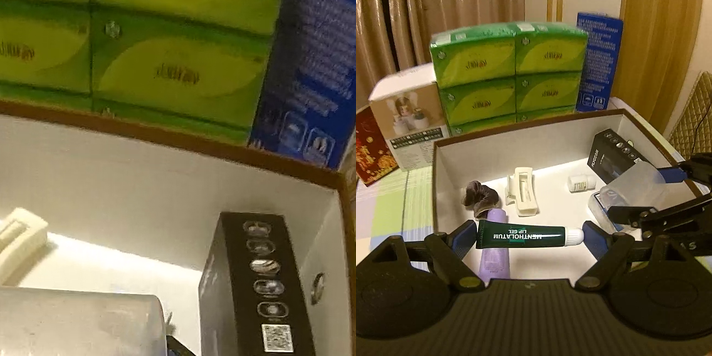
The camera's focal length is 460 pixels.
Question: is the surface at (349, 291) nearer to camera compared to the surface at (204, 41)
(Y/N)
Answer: Y.

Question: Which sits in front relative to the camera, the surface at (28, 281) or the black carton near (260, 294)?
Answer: black carton near (260, 294)

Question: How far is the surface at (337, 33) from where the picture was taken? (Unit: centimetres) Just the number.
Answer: 30.2

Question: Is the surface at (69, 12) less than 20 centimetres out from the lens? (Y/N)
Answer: N.

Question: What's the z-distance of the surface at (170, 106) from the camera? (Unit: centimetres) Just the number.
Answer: 35.7

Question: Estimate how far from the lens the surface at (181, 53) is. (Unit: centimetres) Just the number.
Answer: 32.9

